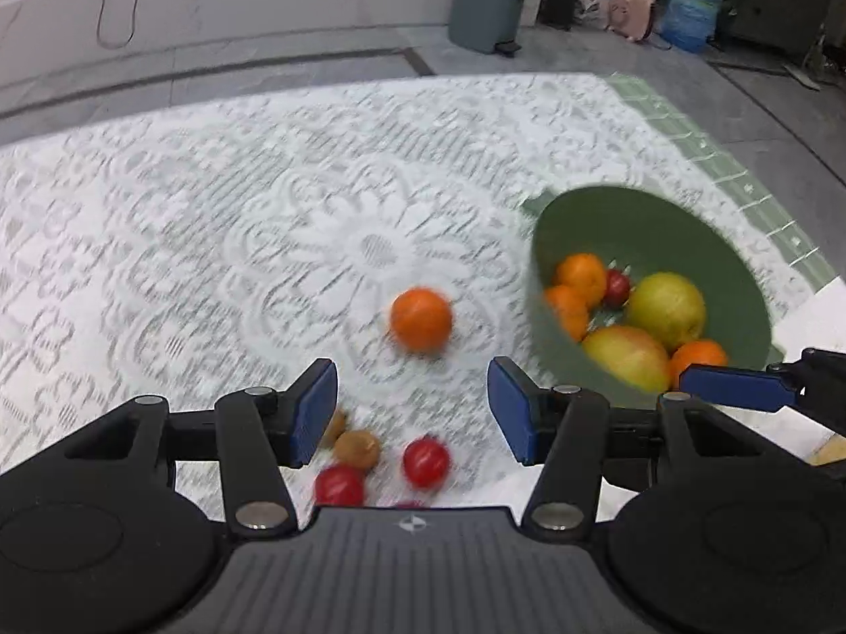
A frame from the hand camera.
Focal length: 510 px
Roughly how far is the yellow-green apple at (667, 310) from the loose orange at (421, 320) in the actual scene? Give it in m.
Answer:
0.179
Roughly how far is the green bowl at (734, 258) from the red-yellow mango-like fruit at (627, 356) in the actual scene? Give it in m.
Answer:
0.144
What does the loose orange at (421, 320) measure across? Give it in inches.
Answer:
1.7
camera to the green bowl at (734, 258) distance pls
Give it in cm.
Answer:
34.7
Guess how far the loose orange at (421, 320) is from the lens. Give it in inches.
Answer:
12.8
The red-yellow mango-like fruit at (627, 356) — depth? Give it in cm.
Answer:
29.9
